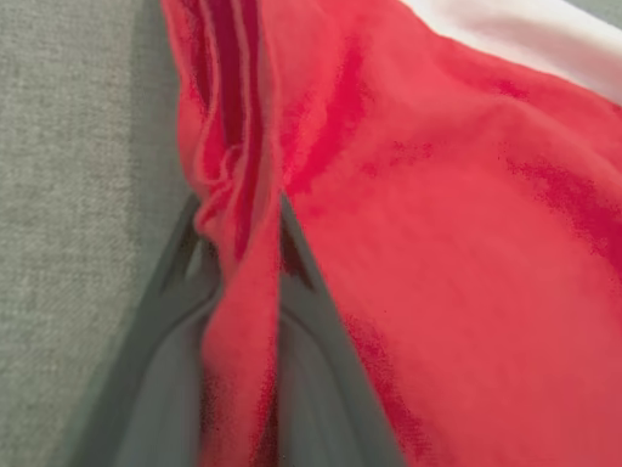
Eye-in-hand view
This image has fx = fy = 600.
**is the spot at pixel (469,187) further away than 6 centimeters from cam
Write 1 for yes and 0 for no.**
1

**Estimate the real-world distance between the spot at pixel (39,432) and the spot at pixel (39,404).**
Approx. 0.4 centimeters.

**Report the depth value at the spot at pixel (39,432).**
Approx. 9.0 centimeters.

**The spot at pixel (122,106) is it farther from camera than the spot at pixel (412,90)? Write 1 for yes and 0 for no.**
0

**camera to the spot at pixel (63,152) distance pls**
Approx. 11.0 centimeters.

**Report the depth value at the spot at pixel (39,404).**
Approx. 9.1 centimeters.

